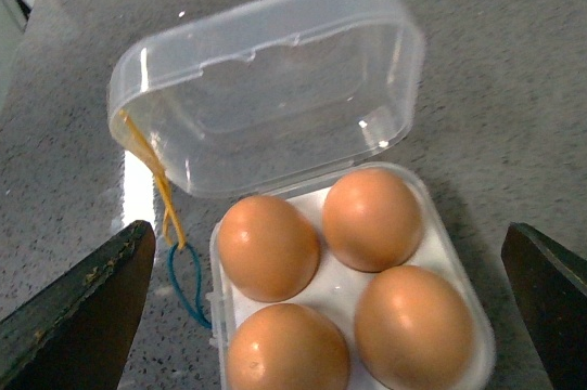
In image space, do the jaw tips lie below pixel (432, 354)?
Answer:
no
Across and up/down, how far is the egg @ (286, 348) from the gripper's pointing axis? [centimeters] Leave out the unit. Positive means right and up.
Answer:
-0.8, -5.8
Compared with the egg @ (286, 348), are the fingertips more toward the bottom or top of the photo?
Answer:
top
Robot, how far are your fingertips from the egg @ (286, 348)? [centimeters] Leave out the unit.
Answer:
5.9
